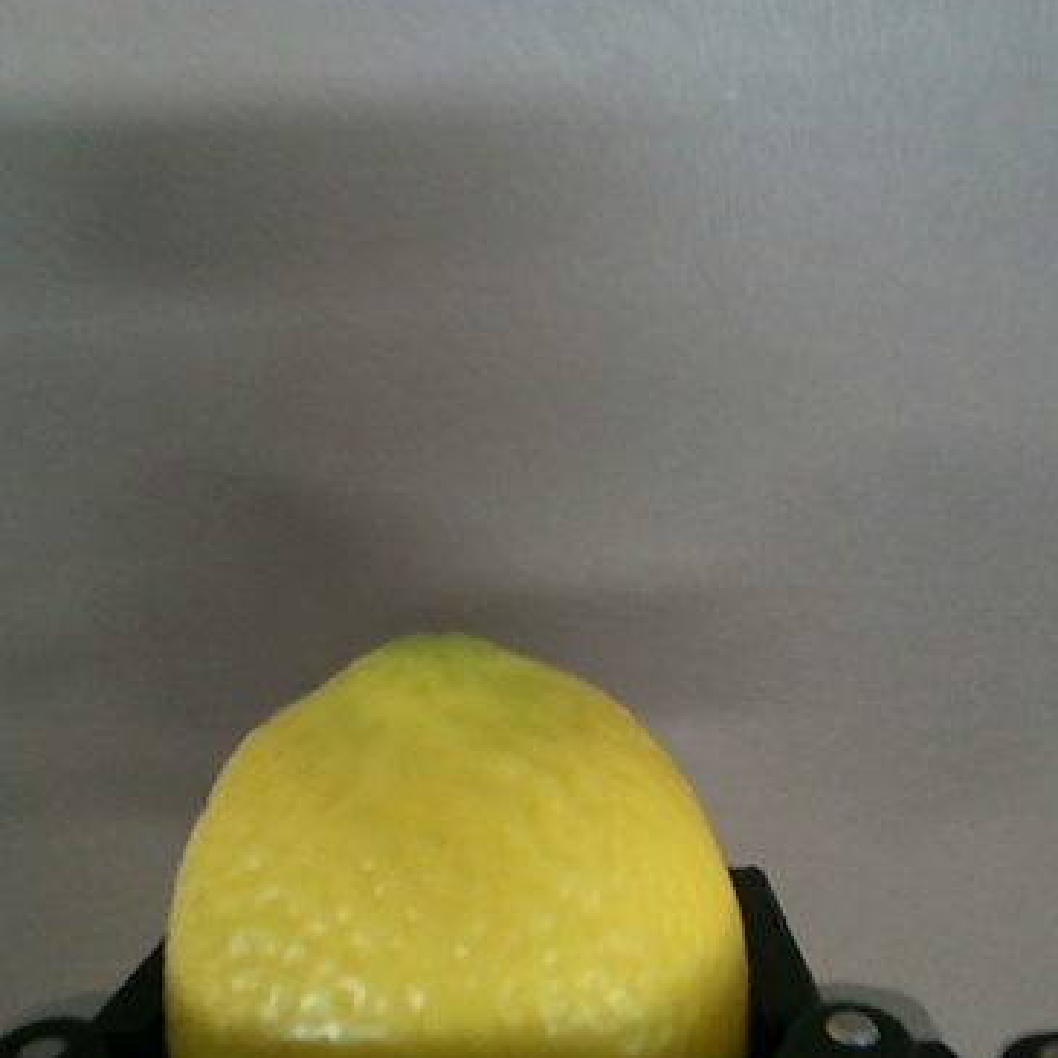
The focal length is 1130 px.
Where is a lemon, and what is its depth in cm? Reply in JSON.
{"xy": [456, 943], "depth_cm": 10.0}
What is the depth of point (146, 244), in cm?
20.6
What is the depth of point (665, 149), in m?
0.204
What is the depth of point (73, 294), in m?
0.208
